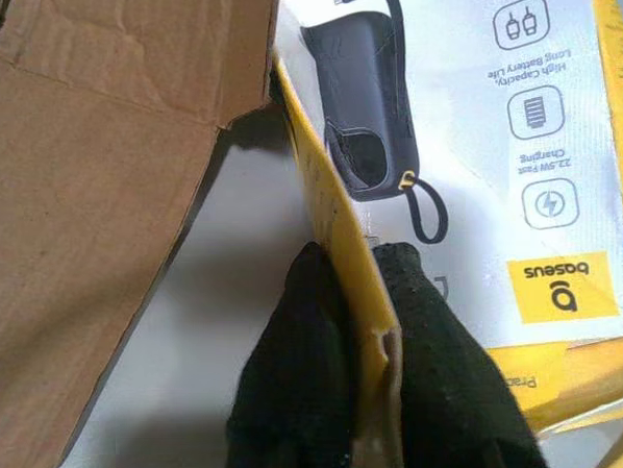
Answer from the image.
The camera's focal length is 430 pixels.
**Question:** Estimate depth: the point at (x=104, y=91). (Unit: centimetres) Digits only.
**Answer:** 13.3

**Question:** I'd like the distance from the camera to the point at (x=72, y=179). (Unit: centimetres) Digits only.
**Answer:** 12.4

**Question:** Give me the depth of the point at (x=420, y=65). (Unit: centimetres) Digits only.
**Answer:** 11.8

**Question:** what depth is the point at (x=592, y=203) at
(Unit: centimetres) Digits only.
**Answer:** 10.2

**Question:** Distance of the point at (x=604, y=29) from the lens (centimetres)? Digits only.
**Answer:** 10.7

